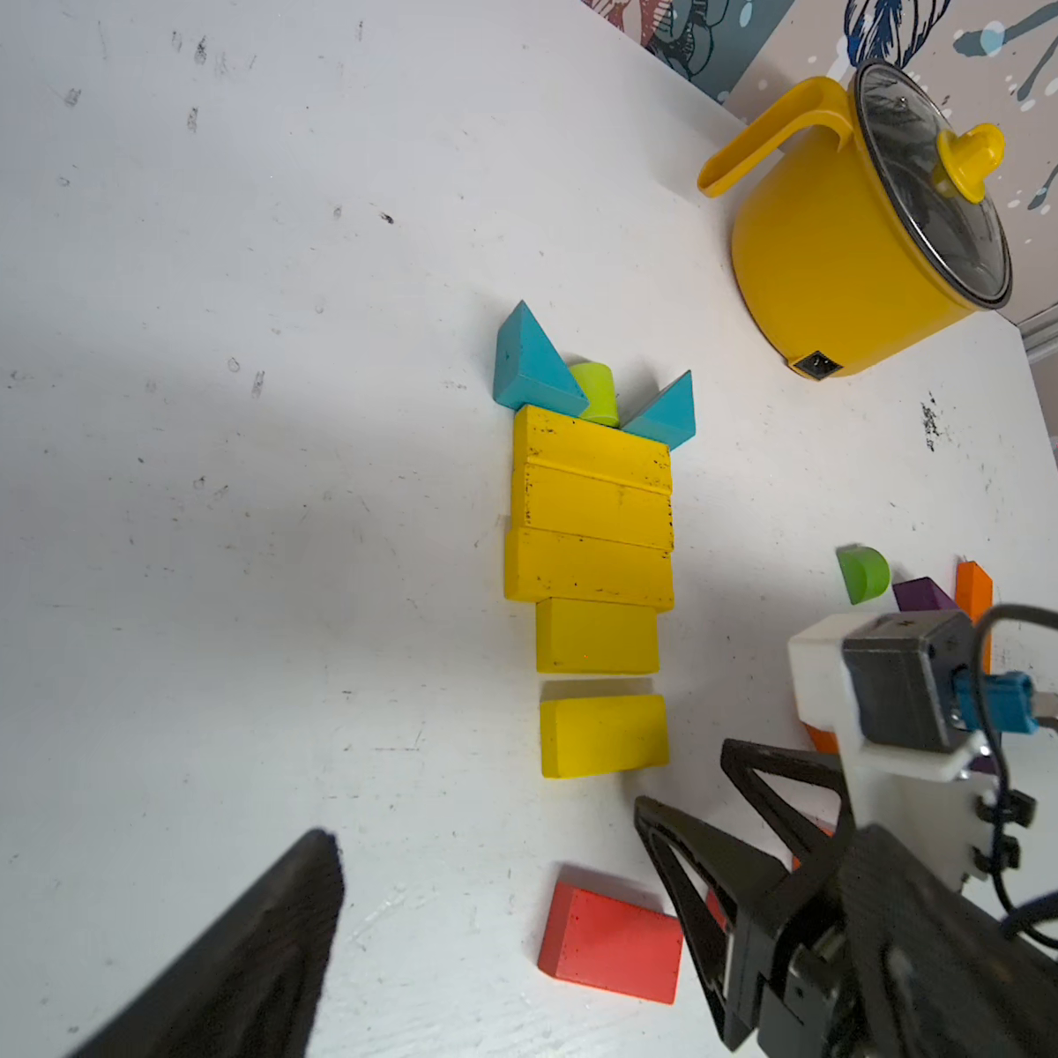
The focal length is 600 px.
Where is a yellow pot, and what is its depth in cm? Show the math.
Pixel: (868, 240)
Edges: (810, 78), (927, 336)
Size in the image = sqrt((927 - 810)^2 + (336 - 78)^2) = 283 px
Physical size ≈ 16.8 cm
Distance = focal length * physical size / size in the image = 600 * 16.8 / 283 = 35.6 cm
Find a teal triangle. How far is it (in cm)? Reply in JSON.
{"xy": [662, 420], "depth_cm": 32.0}
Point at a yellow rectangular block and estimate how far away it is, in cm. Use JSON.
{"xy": [556, 563], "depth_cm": 27.6}
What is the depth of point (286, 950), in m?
0.080
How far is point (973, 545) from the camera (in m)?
0.541
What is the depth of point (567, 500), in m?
0.290
